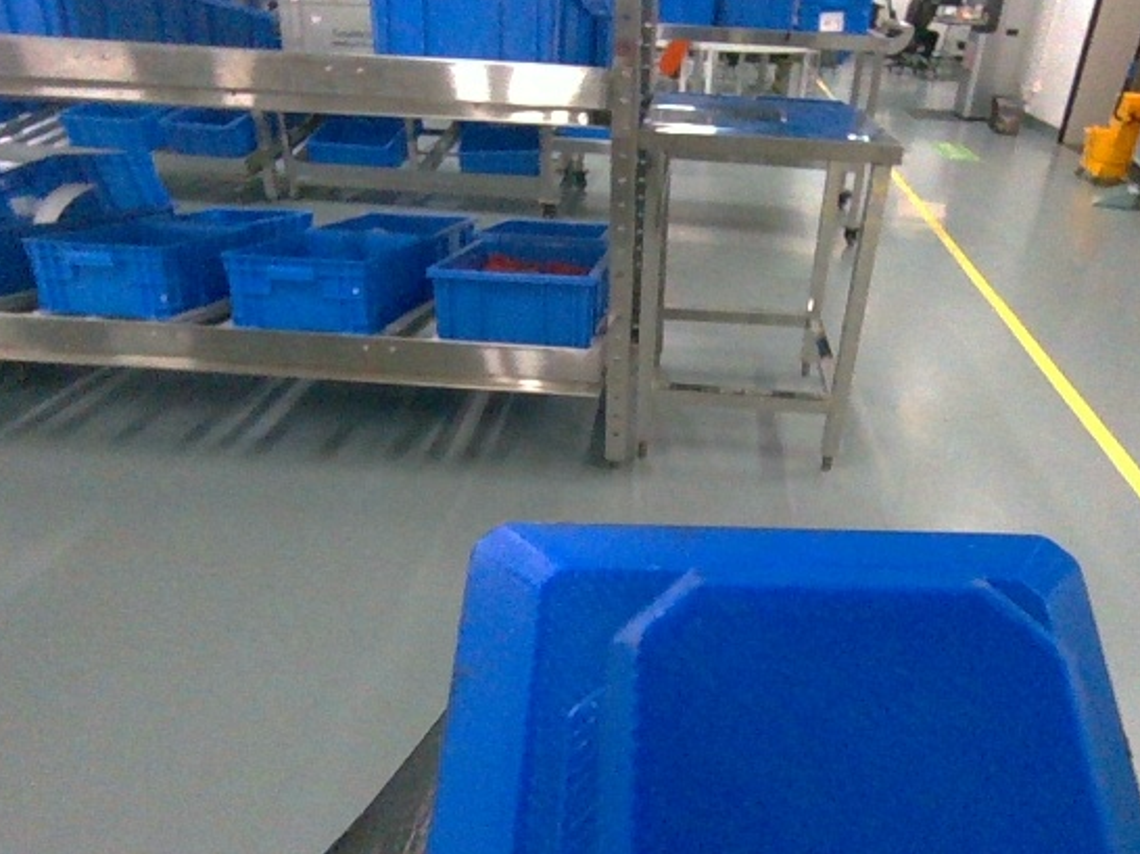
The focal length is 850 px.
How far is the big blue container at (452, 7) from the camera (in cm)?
148.8
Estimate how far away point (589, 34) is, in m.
1.839
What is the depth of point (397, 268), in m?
1.982
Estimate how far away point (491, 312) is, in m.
1.792
